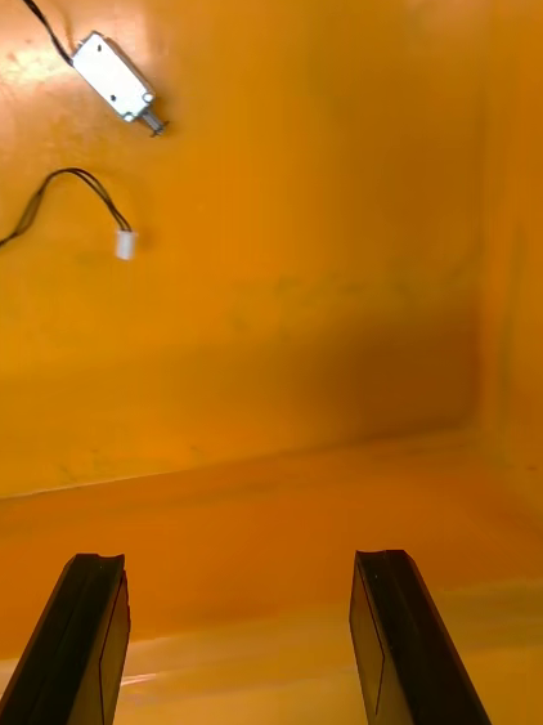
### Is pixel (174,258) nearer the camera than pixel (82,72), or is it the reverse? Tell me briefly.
It's pixel (82,72).

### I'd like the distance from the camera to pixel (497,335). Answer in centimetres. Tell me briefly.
17.4 centimetres, roughly.

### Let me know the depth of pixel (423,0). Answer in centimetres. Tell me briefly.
Somewhere near 13.2 centimetres.

